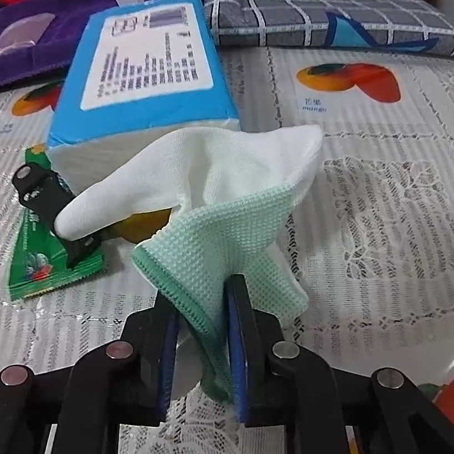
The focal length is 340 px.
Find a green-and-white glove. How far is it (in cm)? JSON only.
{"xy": [228, 208], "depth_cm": 10.1}
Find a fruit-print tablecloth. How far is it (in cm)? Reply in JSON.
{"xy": [417, 219], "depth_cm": 15.7}
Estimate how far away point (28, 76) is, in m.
0.28
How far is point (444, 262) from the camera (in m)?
0.14
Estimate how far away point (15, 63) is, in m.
0.27
